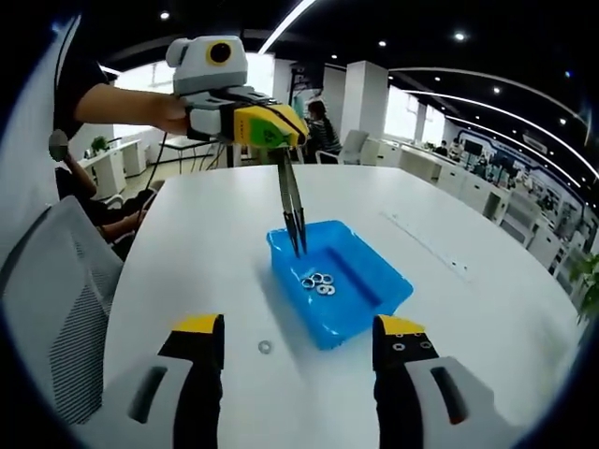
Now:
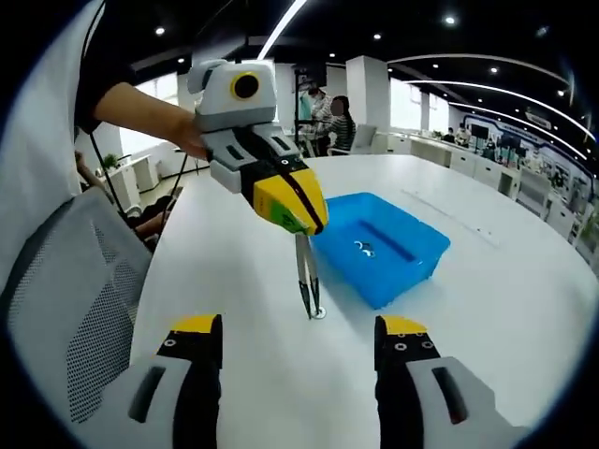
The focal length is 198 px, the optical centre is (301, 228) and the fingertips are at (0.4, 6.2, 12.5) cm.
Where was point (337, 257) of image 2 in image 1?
[295, 289]
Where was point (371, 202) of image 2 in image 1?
[339, 232]
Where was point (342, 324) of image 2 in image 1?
[288, 361]
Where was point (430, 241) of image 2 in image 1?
[392, 286]
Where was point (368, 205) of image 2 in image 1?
[336, 235]
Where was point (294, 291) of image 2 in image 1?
[249, 320]
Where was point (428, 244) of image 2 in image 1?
[390, 289]
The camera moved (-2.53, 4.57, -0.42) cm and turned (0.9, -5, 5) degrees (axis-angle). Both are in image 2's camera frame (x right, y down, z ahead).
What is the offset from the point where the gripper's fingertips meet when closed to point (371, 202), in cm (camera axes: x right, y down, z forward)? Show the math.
Match in image 1: (339, 232)
Lens distortion: small
Without the rotation = (339, 232) rotated by (-0.9, 5, -5) degrees = (358, 231)
Shift in y = 231 − 202 = 29 px
Pixels from centre = 231 − 228 = 3 px
Depth = (focal length × move down − pixels from centre × move ahead) ÷ shift = (198 × 4.57 − 3 × (-0.42)) ÷ 29 = (904.86 − (-1.26)) ÷ 29 = 906.12 ÷ 29 = 31.2 cm
Right of the camera ≈ 11.6 cm
Down from the camera ≈ -4.4 cm
Offset = (right, down, depth) − fingertips = (11.6, -4.4, 31.2) − (0.4, 6.2, 12.5) = (11.2, -10.6, 18.7) cm
Between the fingers? no
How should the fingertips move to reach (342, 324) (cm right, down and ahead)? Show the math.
Match in image 1: (288, 361)
Lens distortion: too large to triangulate
Depth by eye ≈ 16.9 cm
Right of the camera ≈ 3.9 cm
Down from the camera ≈ 9.0 cm
Offset = (right, down, depth) − fingertips = (3.9, 9.0, 16.9) − (0.4, 6.2, 12.5) = (3.5, 2.8, 4.4) cm
Between the fingers? no
